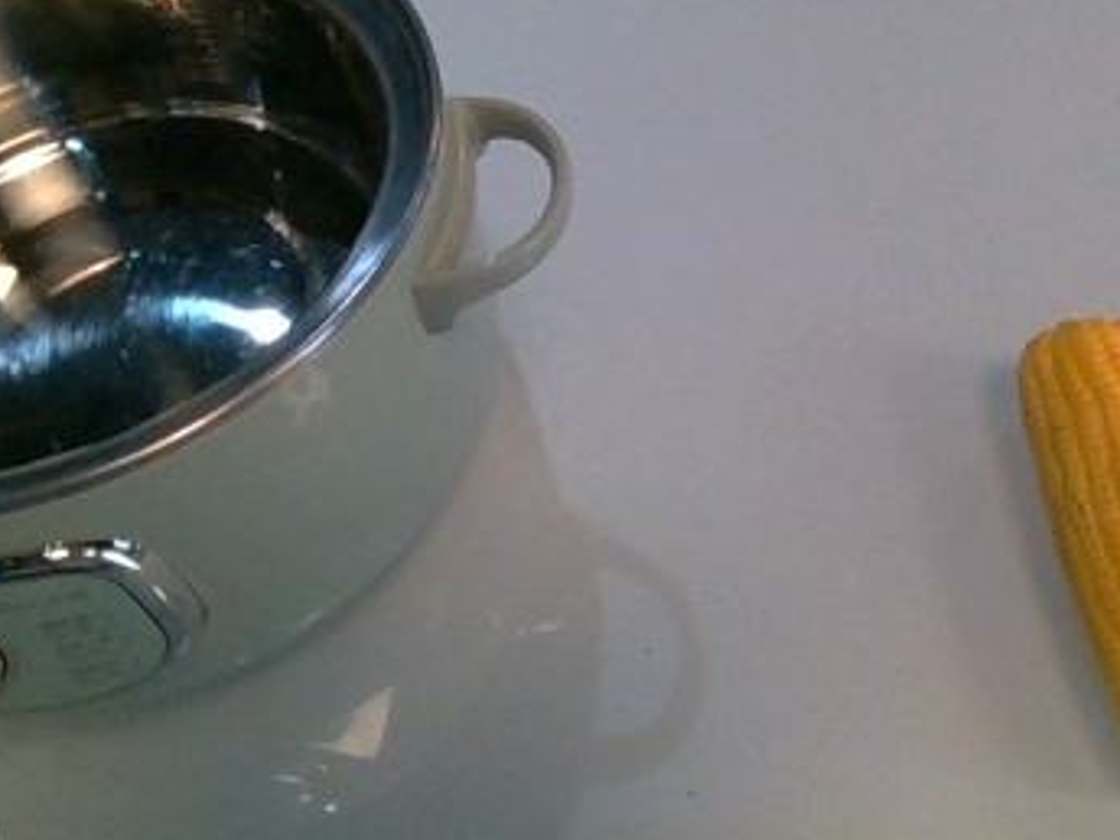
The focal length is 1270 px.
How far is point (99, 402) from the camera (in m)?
0.408
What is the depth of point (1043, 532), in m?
0.428
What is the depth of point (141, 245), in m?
0.465
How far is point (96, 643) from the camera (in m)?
0.329
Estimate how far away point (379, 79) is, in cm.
39.9
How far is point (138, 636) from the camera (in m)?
0.332
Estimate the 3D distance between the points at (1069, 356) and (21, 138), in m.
0.383
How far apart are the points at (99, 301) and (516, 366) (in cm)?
15.1
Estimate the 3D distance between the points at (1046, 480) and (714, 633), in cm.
12.3
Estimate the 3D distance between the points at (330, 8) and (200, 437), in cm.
16.6
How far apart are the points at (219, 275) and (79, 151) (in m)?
0.066
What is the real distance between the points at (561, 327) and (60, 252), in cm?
18.4
